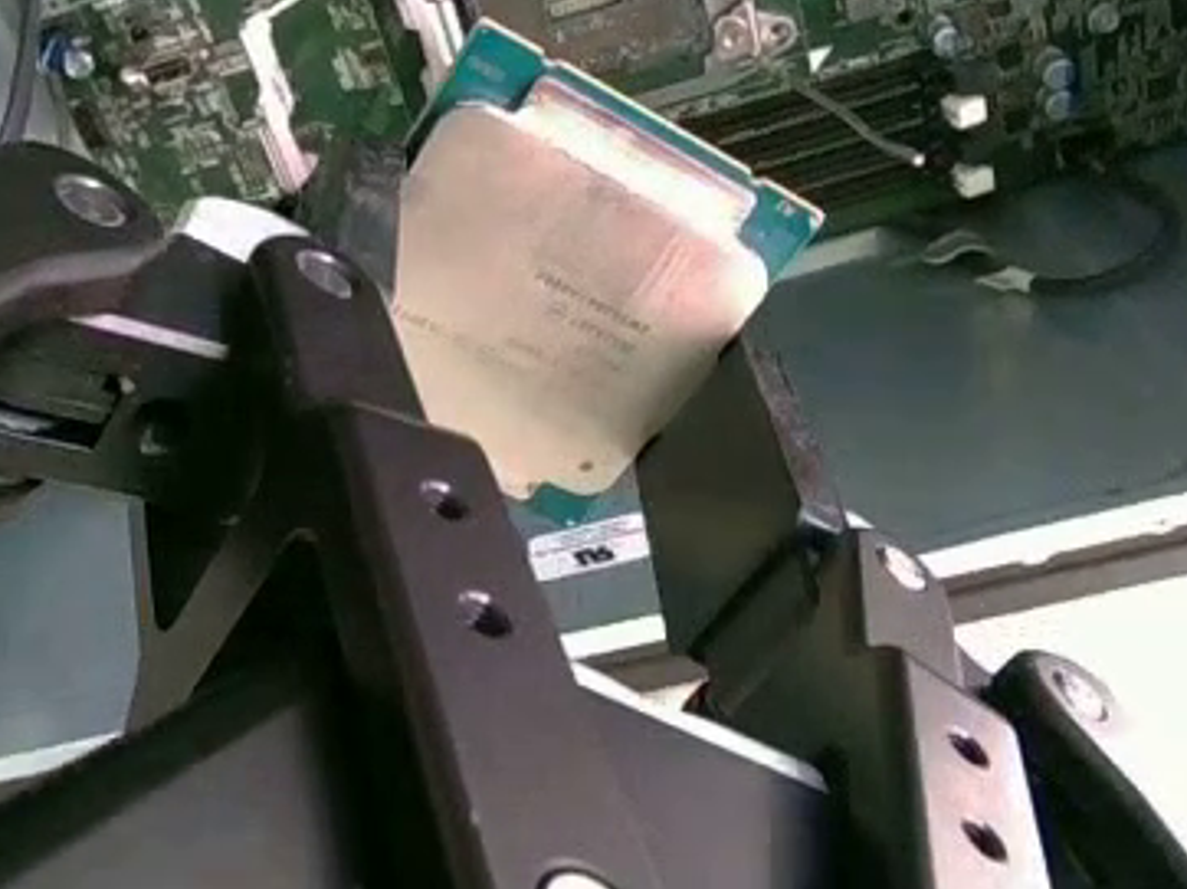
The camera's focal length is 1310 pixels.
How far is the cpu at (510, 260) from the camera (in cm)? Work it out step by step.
Physical size ≈ 4.1 cm
Endpoints: (397, 194), (702, 373)
Size in the image = √((702 − 397)² + (373 − 194)²) = 354 px
Distance = focal length × physical size / size in the image = 1310 × 4.1 / 354 = 15.2 cm
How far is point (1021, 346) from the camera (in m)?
0.31
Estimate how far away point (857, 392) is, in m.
0.32
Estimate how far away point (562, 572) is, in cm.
29.2
